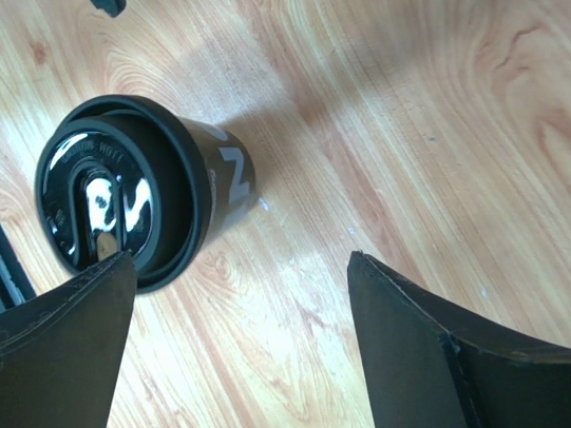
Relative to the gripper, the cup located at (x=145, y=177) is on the left.
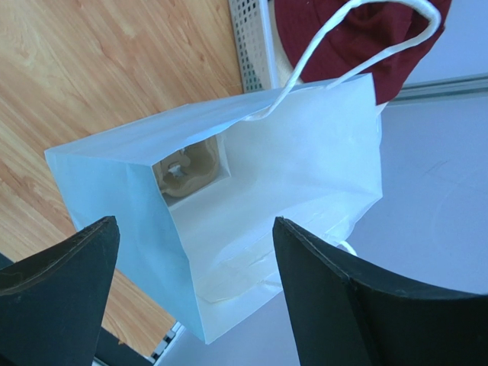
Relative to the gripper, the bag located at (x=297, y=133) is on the right.
